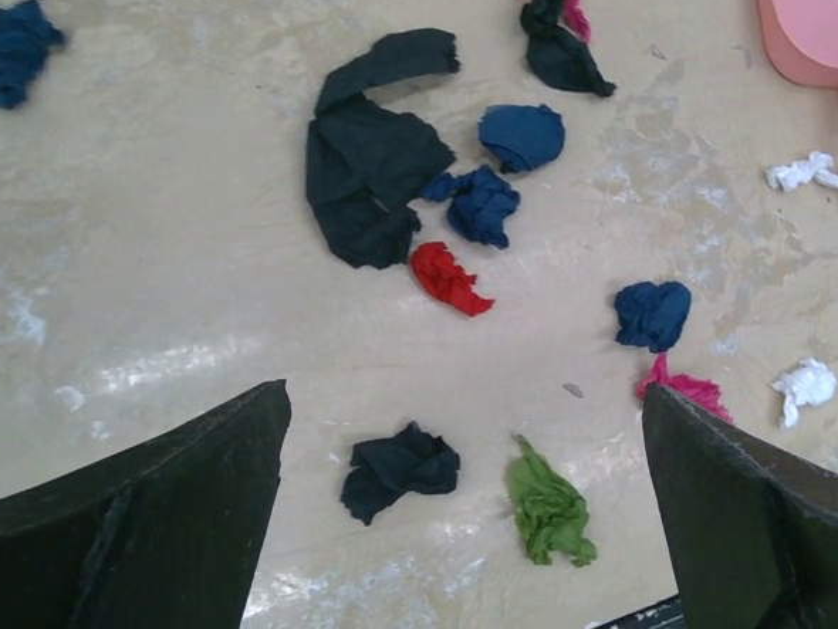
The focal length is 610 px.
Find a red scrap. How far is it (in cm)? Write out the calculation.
Position in the image: (445, 280)
Edges: (418, 249), (479, 313)
Apparent size = √((479 - 418)² + (313 - 249)²) = 88 px
Actual size ≈ 5.1 cm
Depth = focal length · actual size / apparent size = 610 · 5.1 / 88 = 35.4 cm
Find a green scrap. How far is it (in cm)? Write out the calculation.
Position in the image: (548, 501)
Edges: (516, 508), (579, 494)
Apparent size = √((579 - 516)² + (508 - 494)²) = 65 px
Actual size ≈ 3.9 cm
Depth = focal length · actual size / apparent size = 610 · 3.9 / 65 = 36.6 cm
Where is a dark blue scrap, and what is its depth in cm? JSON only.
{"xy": [17, 31], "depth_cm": 31.2}
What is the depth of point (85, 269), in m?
0.323
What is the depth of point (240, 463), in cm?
11.6
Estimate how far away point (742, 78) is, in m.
0.432
